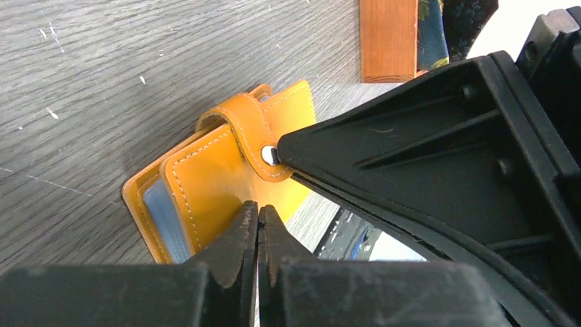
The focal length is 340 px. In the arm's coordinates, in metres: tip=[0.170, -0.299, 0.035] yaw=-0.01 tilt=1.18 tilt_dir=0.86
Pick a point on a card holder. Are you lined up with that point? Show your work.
Card holder: pixel (185, 196)
Where the gripper would land if lowered straight down: (255, 209)
Error right in the picture ~ -0.041 m
Error up in the picture ~ 0.012 m
Picture right, in the arm's axes = (cos(yaw), sin(yaw)) = (cos(-0.01), sin(-0.01)) = (1.000, -0.010)
Picture up, in the arm's axes = (-sin(yaw), cos(yaw)) = (0.010, 1.000)
Move = error right * picture right + error up * picture up = -0.041 * (1.000, -0.010) + 0.012 * (0.010, 1.000) = (-0.041, 0.012) m
New position = tip + move = (0.170, -0.299) + (-0.041, 0.012) = (0.129, -0.287) m
Distance to move = sqrt((-0.041)**2 + 0.012**2) = 0.043 m
Lined up (within 0.02 m)? 0.043 >= 0.02, so no
